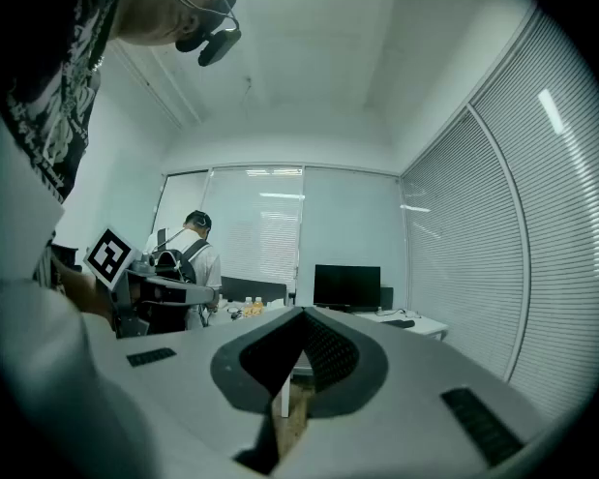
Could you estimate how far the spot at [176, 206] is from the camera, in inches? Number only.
73.4
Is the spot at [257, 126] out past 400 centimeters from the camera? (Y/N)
N
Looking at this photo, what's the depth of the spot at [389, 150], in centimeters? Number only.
186.1
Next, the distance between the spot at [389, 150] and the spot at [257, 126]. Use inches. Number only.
87.1
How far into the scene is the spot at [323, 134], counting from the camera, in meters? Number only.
1.959
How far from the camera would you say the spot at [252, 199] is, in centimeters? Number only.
177.7
